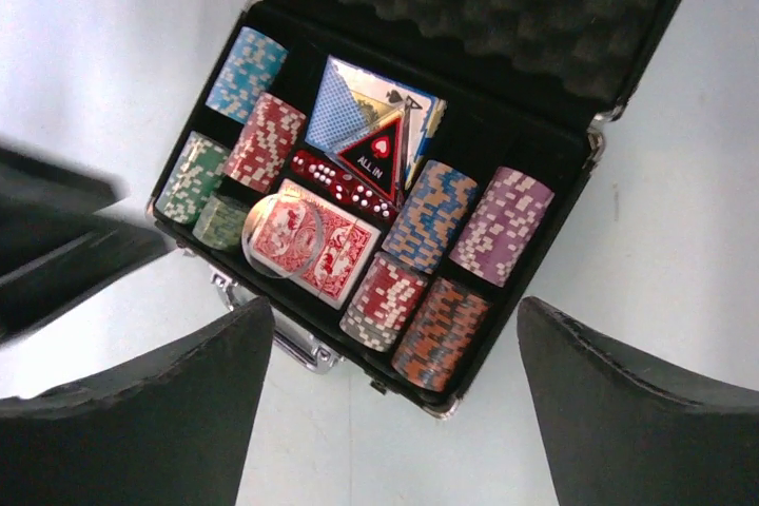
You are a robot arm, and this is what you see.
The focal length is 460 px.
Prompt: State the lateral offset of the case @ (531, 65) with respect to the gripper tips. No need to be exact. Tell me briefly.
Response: Roughly 8 centimetres right.

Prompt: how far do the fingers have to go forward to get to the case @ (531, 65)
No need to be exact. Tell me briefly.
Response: Looks like 18 centimetres.

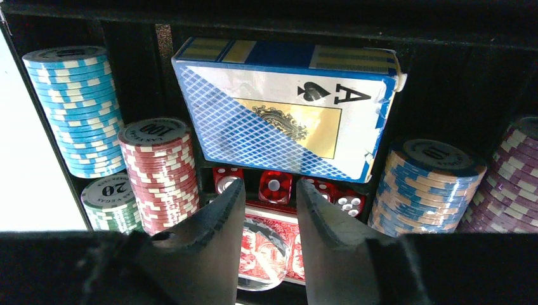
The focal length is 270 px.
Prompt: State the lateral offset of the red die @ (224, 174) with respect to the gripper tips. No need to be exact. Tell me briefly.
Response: Roughly 3 centimetres left.

